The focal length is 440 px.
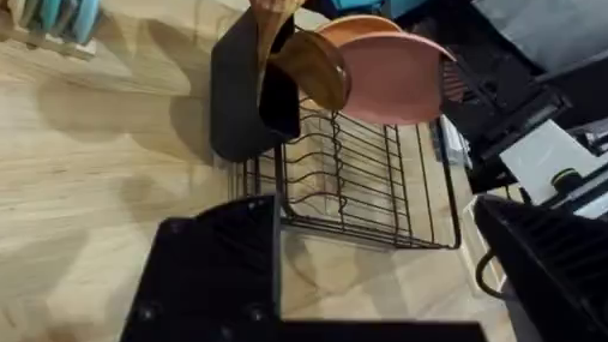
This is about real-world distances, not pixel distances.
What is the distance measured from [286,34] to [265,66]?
0.071m

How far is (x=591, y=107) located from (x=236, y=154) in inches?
87.59

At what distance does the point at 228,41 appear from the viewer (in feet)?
1.518

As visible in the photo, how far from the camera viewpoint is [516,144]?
43.1 centimetres

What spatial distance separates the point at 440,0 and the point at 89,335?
1.632 meters

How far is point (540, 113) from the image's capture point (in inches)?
16.66

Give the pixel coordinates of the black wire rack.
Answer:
[363, 180]

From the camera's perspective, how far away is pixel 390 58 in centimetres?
51.0

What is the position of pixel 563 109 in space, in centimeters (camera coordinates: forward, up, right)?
(42.4, 5.8, 24.3)

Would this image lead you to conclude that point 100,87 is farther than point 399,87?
No

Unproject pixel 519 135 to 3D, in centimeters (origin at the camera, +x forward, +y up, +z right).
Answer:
(43.0, 3.5, 20.6)

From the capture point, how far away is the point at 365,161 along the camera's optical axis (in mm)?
736

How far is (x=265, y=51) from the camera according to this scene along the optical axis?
0.406 metres

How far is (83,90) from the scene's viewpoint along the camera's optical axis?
1.333ft

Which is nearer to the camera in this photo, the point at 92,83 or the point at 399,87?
the point at 92,83

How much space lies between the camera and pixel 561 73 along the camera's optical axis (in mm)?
2217

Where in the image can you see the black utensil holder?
(244, 97)

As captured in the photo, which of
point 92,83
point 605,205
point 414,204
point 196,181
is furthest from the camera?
point 414,204

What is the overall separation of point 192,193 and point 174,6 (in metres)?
0.232

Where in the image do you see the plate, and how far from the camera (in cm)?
(393, 78), 53.5 cm
